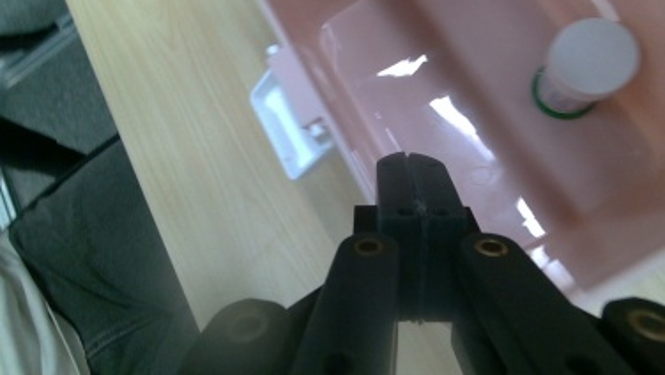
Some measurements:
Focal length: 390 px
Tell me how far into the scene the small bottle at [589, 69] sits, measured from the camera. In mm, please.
188mm
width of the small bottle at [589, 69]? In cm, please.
3.8cm
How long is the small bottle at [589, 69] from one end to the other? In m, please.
0.062m
